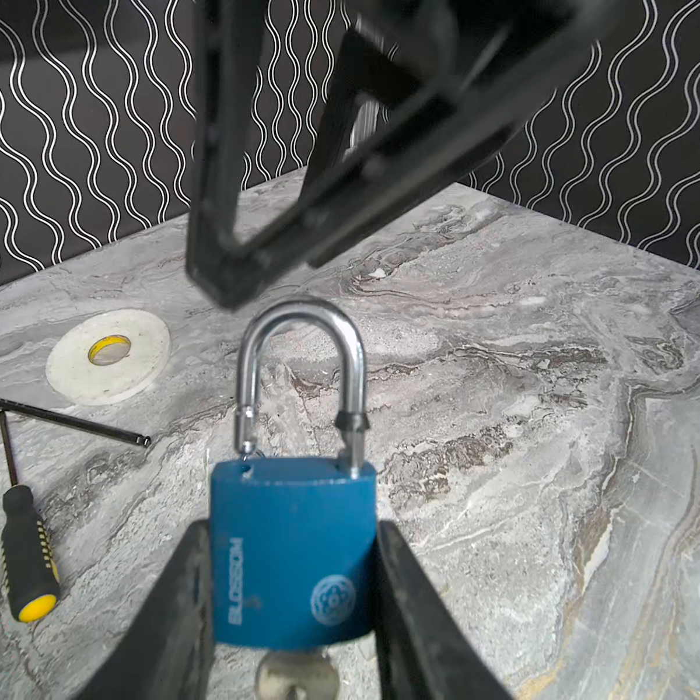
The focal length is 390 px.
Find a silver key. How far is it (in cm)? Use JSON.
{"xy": [296, 675], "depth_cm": 8.3}
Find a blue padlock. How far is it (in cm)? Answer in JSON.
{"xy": [293, 563], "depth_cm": 8.1}
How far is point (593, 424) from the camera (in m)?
0.337
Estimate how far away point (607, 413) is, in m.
0.344
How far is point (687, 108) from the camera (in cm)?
46.2
